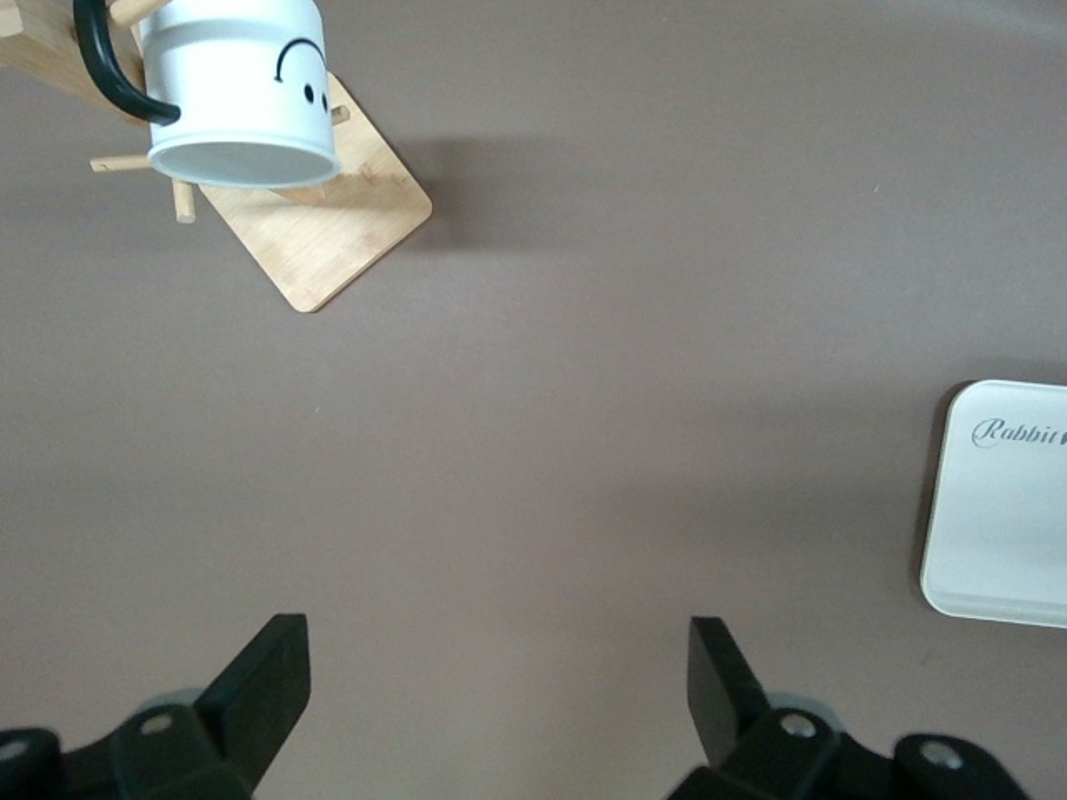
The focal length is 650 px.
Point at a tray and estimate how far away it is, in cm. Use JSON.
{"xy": [1009, 534], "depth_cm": 58.9}
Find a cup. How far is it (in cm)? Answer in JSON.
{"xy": [235, 92], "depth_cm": 29.7}
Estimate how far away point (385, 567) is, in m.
0.628
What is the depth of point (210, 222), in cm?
60.1
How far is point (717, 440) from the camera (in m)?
0.598
